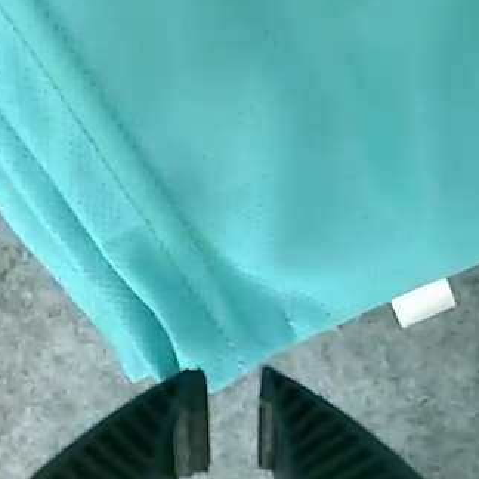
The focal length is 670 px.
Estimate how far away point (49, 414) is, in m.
0.164
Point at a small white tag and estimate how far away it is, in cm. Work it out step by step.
Position in the image: (425, 302)
Opposite edges: (394, 315), (452, 291)
Span in the image = sqrt((452 - 394)**2 + (315 - 291)**2) = 63 px
True span ~ 1.4 cm
Distance from the camera = focal length * true span / span in the image = 670 * 1.4 / 63 = 14.9 cm
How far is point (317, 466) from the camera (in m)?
0.099
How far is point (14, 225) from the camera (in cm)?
13.9
